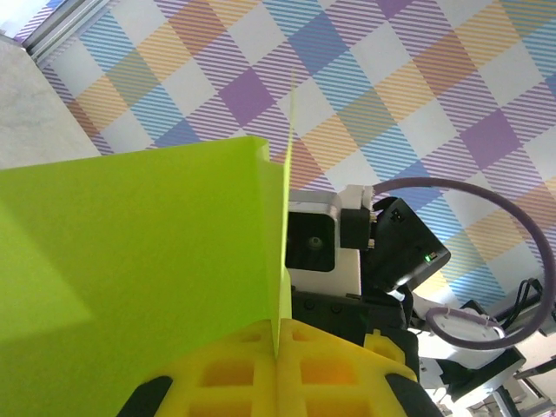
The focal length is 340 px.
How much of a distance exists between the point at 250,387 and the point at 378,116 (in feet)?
2.327

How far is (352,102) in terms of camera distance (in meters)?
0.697

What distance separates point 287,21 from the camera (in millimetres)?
681

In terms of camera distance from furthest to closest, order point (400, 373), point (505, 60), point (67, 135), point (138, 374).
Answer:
point (505, 60), point (67, 135), point (138, 374), point (400, 373)

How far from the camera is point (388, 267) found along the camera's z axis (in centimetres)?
26.0

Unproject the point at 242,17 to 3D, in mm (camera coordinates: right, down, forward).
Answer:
(-62, -390, 688)

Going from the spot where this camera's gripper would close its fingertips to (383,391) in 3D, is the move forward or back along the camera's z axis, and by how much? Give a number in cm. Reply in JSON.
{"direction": "back", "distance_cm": 3.5}

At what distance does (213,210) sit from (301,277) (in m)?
0.115

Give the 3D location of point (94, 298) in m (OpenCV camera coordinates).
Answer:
(-0.065, 0.032, 0.123)

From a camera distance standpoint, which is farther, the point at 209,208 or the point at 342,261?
the point at 342,261

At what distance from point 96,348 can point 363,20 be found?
73.4 cm

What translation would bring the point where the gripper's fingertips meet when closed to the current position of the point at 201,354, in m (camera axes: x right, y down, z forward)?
(-0.016, -0.005, -0.021)

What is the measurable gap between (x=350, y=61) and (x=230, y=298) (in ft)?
2.216

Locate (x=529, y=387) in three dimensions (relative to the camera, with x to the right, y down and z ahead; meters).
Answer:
(0.378, 0.263, 0.498)

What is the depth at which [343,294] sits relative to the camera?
0.213 metres

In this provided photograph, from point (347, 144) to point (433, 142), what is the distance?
0.176m

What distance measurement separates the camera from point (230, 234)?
4.79 inches

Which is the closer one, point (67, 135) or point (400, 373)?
point (400, 373)

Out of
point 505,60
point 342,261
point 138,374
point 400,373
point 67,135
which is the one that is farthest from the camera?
point 505,60

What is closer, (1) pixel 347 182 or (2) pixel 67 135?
(2) pixel 67 135

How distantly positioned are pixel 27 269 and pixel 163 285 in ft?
0.172

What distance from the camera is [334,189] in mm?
731

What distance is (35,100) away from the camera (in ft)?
1.929

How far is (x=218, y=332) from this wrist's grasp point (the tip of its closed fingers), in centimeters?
3.5

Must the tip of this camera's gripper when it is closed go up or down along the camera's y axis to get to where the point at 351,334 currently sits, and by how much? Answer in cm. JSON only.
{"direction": "down", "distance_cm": 3.8}

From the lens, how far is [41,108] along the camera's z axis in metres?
0.590

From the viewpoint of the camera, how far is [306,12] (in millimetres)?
675
